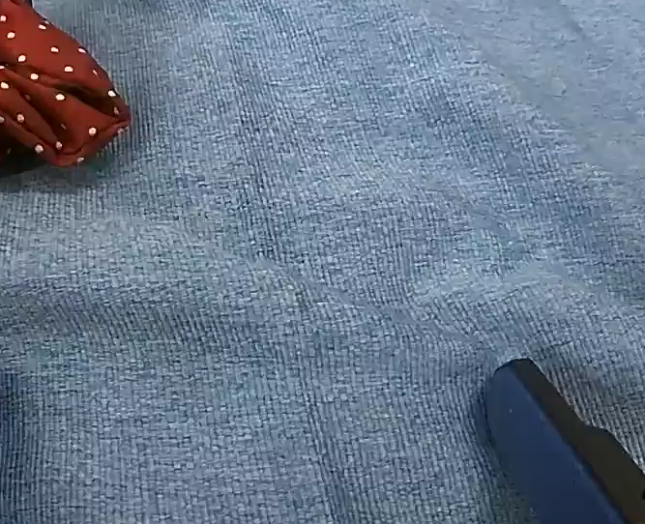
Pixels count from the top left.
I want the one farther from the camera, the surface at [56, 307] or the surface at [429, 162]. the surface at [429, 162]
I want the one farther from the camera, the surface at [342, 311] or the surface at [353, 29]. the surface at [353, 29]
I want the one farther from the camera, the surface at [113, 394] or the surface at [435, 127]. the surface at [435, 127]
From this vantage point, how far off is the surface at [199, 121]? around 5.4 in
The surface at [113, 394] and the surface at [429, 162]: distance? around 3.5 in
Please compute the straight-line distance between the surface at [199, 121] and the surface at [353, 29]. around 2.1 in
